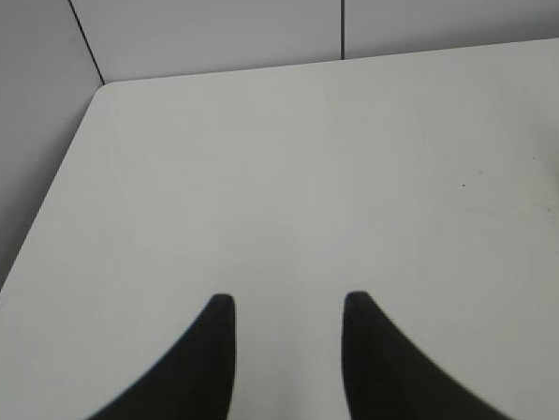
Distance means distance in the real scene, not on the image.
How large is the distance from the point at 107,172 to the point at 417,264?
41.3 centimetres

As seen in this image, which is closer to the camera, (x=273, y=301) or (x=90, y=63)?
(x=273, y=301)

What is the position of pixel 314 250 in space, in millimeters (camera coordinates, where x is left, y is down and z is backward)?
(-37, 43, -491)

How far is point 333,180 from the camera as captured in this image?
561 mm

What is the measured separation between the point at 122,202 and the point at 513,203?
45.6 cm

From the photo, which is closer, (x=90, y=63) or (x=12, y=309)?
(x=12, y=309)

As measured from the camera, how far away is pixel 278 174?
0.580 m

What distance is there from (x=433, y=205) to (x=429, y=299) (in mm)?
123

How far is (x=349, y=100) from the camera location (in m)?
0.674

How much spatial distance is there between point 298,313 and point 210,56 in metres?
0.493

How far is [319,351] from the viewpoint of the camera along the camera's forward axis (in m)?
0.415

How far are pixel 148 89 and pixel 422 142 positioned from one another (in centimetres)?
44.7

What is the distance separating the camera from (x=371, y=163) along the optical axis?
575 millimetres

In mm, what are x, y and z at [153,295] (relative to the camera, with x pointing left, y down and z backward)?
(128, 87, -473)

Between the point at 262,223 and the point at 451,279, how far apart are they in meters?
0.207

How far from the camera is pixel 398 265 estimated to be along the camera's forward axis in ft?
1.533

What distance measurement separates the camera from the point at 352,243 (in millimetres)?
493

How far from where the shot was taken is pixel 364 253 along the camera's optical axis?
0.482 metres

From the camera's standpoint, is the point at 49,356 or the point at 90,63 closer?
the point at 49,356

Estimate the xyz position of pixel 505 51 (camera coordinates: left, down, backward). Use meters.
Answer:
(-0.353, -0.248, -0.718)

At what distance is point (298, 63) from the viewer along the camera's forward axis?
2.537 feet
